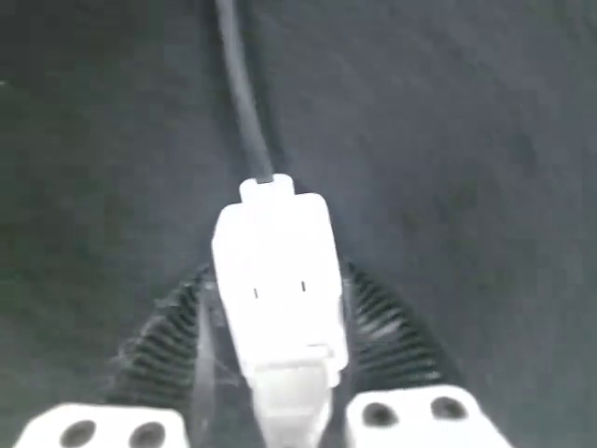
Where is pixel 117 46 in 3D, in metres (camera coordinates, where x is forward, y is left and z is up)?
(0.098, 0.041, 0.040)

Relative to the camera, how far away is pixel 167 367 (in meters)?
0.086

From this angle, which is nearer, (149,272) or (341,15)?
(341,15)

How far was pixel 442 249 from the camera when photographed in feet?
0.418

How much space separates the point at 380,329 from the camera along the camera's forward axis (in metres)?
0.096

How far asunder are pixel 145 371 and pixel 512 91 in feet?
0.357

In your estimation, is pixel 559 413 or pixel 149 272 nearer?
pixel 149 272

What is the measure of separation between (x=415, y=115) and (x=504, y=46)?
0.085ft

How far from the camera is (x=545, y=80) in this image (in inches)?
4.25

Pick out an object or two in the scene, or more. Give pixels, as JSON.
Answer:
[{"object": "cord", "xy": [244, 103]}, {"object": "white plug", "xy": [272, 257]}]

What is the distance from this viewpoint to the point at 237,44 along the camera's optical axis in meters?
0.099

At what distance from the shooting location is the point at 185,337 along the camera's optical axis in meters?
0.093

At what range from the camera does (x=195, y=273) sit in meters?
0.122

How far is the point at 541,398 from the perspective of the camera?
15.8 centimetres

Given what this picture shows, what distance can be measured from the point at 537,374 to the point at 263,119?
0.438 feet

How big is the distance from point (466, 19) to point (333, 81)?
0.034m

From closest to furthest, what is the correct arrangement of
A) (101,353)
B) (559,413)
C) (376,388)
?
(376,388) → (101,353) → (559,413)

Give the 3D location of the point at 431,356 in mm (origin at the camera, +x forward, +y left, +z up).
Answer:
(90, -29, -29)
